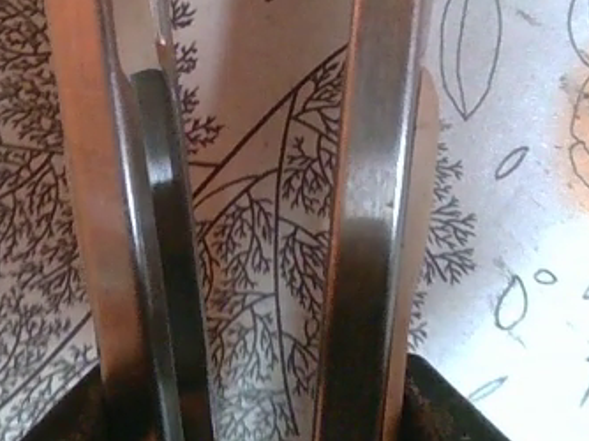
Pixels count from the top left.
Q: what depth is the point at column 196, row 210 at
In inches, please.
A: approx. 3.9 inches
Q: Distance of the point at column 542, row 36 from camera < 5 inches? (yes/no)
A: yes
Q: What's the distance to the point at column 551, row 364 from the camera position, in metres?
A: approx. 0.111 metres
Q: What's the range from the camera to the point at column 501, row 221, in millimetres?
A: approx. 103 millimetres
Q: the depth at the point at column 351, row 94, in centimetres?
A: approx. 8.2 centimetres
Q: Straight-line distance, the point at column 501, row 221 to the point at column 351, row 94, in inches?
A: approx. 1.4 inches
